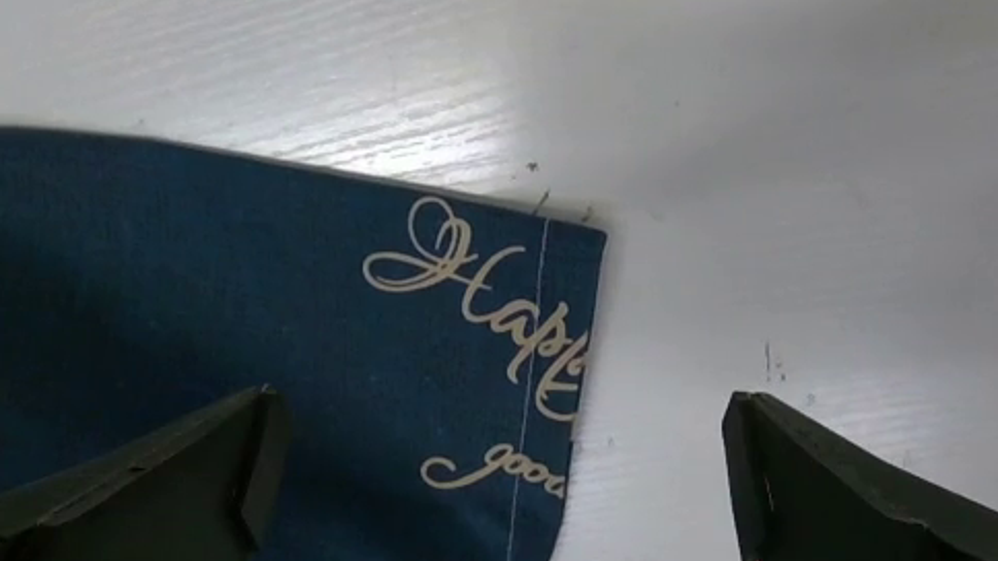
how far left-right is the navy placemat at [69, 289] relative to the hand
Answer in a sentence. The horizontal offset in the image from the tool tip to the navy placemat is 152 mm to the left.
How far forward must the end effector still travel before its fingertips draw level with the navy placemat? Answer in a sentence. Along the tool axis, the navy placemat sits beyond the tool tip by 97 mm.
